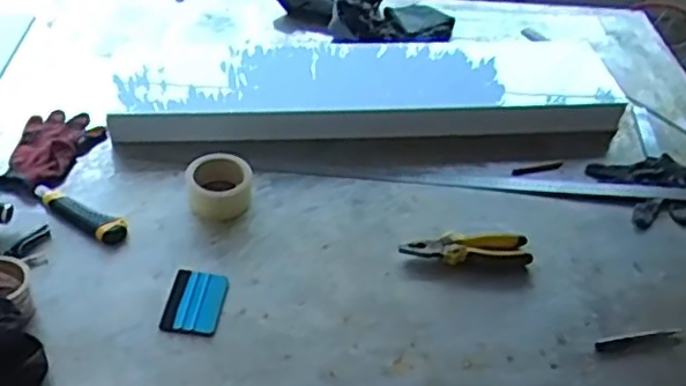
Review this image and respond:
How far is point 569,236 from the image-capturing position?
1.099m

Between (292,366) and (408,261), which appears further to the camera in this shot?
(408,261)

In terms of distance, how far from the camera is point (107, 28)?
1434mm

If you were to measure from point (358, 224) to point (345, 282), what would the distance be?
12.0 centimetres

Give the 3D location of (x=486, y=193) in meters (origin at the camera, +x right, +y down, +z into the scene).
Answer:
(0.229, 0.001, 1.147)

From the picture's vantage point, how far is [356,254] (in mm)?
1020

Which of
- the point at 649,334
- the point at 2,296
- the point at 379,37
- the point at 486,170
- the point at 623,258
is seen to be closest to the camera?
the point at 2,296

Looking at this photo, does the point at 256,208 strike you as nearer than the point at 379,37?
Yes

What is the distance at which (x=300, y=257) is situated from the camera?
102.0cm

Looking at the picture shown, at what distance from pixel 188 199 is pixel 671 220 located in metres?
0.750

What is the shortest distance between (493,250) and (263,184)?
1.180 feet

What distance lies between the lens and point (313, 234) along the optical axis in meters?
1.059

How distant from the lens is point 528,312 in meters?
0.991

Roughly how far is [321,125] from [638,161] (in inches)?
21.43

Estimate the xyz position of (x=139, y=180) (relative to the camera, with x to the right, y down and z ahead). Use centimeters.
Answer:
(-31.5, -1.9, 111.2)

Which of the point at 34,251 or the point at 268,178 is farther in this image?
the point at 268,178

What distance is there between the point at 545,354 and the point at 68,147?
771mm

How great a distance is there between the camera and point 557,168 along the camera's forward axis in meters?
1.207

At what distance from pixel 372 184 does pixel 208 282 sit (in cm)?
33.4

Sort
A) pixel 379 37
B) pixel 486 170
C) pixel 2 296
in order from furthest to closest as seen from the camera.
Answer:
1. pixel 379 37
2. pixel 486 170
3. pixel 2 296

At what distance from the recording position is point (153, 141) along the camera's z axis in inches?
45.91

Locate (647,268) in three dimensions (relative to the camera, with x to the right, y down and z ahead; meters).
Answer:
(0.442, 0.110, 1.045)

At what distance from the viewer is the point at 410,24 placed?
1429 mm
